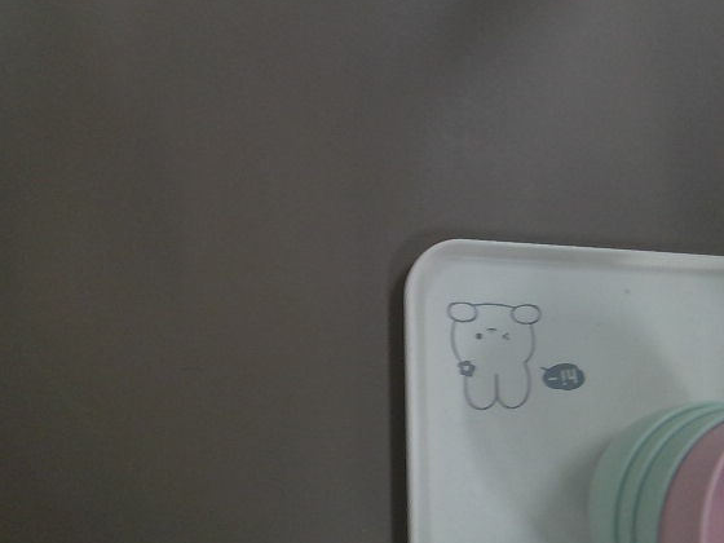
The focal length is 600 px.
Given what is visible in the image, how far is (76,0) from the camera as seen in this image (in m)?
0.33

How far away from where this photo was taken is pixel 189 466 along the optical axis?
1.029ft

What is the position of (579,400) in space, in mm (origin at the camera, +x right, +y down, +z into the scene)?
(134, 79, 368)

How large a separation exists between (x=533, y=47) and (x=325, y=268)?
0.20 m

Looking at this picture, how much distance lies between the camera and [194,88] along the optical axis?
0.34 metres

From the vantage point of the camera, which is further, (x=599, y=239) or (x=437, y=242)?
(x=599, y=239)

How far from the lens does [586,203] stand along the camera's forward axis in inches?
15.24

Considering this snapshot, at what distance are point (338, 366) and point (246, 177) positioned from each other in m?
0.12

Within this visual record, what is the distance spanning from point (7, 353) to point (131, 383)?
0.06 m

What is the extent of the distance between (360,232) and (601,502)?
19.9 cm

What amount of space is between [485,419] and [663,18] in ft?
1.00

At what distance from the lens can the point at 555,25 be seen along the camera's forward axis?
398mm

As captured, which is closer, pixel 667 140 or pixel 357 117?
pixel 357 117

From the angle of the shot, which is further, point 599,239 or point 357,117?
point 599,239

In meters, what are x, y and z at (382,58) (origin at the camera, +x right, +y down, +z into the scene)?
(0.012, -0.129, 0.366)

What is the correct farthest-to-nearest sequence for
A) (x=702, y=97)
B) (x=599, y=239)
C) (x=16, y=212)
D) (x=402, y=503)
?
(x=702, y=97)
(x=599, y=239)
(x=402, y=503)
(x=16, y=212)

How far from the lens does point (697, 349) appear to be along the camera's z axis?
1.285 feet

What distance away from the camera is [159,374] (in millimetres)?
316

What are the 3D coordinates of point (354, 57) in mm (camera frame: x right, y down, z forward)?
(-4, -129, 362)

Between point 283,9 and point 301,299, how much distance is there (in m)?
0.17

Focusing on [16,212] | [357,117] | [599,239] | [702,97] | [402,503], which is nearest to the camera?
[16,212]

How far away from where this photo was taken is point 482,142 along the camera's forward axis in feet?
1.23

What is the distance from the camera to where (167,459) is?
311mm
